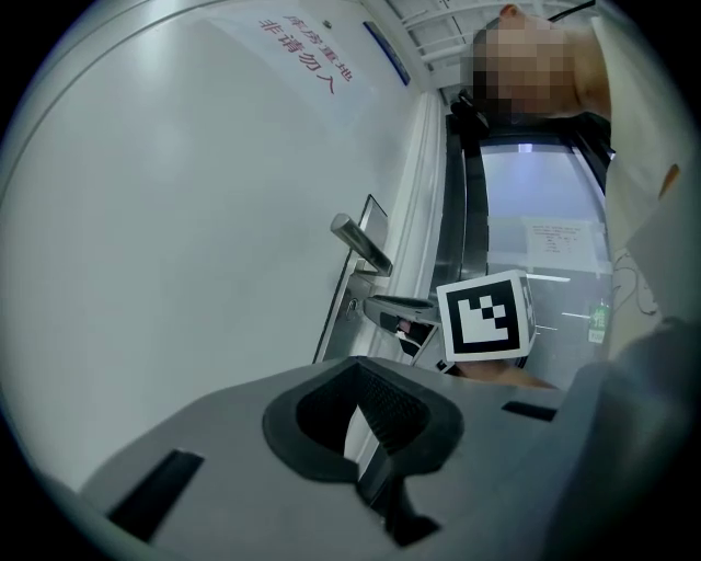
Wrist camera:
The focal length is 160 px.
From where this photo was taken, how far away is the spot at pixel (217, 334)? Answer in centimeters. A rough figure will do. 13
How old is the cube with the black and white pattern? The photo doesn't show how old the cube is.
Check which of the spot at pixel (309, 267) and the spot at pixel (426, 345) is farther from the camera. spot at pixel (309, 267)
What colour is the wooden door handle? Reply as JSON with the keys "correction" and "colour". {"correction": "The door handle looks like metal, not wood.", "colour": "silver"}
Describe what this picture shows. A fisheye view from a gripper shows a white door with a metal handle and a sign in red Chinese writing, with a patterned black and white cube and a person whose face is blurred out on the right.
